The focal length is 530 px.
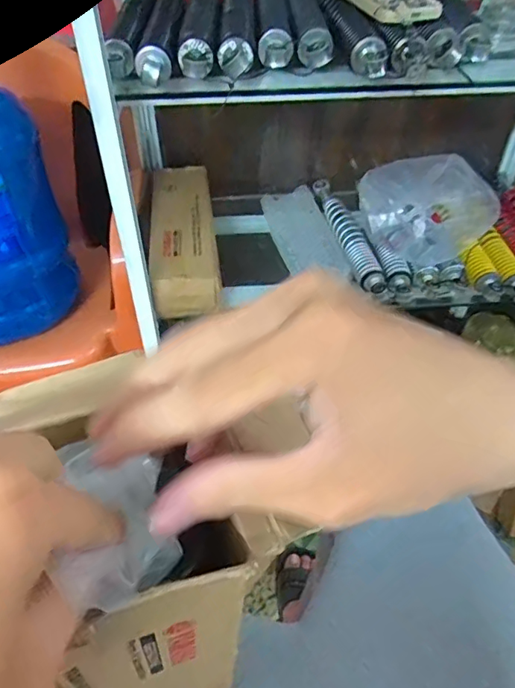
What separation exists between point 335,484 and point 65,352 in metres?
0.793

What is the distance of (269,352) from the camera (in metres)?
0.163

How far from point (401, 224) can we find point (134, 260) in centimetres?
44.4

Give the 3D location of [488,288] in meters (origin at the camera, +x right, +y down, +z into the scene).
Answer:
(0.377, -0.091, 0.867)

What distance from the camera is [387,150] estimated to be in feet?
3.585

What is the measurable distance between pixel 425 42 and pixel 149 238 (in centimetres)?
46.4

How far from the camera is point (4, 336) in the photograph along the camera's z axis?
82.9cm

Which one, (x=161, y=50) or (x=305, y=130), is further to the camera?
(x=305, y=130)

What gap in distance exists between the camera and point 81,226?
0.994m

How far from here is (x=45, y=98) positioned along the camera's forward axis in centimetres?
87.6

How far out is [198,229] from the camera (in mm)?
875

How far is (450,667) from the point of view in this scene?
438 mm

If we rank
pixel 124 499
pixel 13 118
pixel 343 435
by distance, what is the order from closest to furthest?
pixel 343 435 → pixel 124 499 → pixel 13 118

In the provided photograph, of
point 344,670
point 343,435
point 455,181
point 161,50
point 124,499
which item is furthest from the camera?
point 455,181

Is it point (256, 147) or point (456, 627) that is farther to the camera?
point (256, 147)

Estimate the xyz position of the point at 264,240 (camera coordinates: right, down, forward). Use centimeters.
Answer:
(1.5, -20.7, 104.7)

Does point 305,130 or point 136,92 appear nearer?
point 136,92

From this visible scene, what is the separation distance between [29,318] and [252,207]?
478 mm

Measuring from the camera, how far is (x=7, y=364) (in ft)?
2.810

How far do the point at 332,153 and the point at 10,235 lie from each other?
65.0 centimetres

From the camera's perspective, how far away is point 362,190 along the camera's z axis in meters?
0.879

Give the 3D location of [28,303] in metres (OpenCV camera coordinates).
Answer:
(-0.361, -0.065, 0.823)

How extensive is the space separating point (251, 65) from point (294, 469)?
55.7 centimetres
